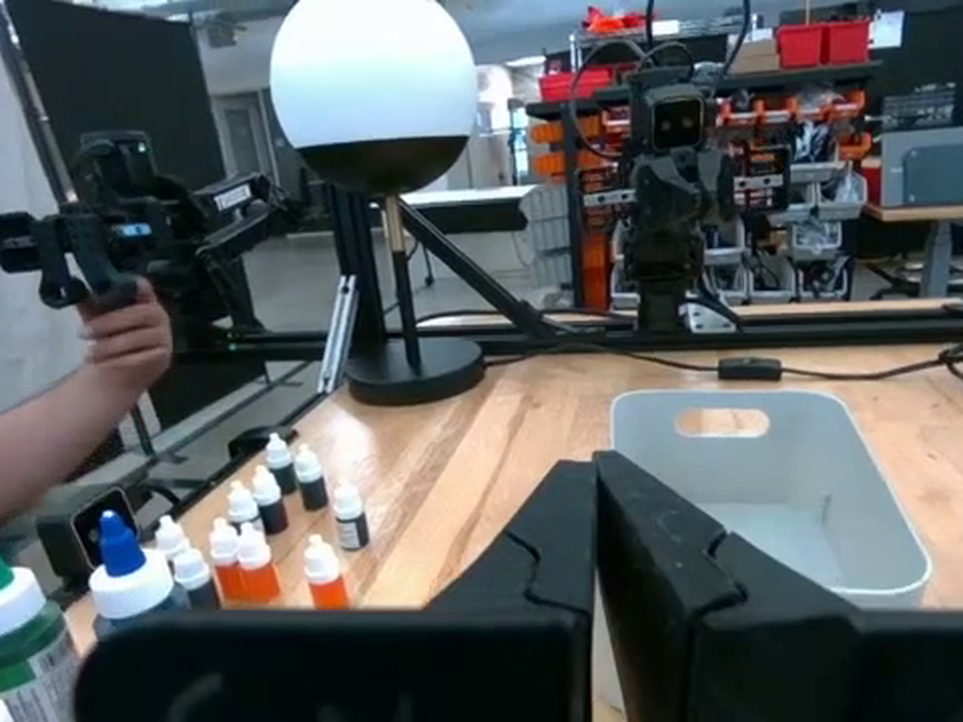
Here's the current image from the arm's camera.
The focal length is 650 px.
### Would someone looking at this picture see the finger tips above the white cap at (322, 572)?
yes

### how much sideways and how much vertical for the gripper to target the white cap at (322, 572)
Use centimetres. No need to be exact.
12 left, then 18 down

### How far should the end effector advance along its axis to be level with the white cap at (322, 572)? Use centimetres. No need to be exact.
20

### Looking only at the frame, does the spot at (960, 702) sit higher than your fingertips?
no

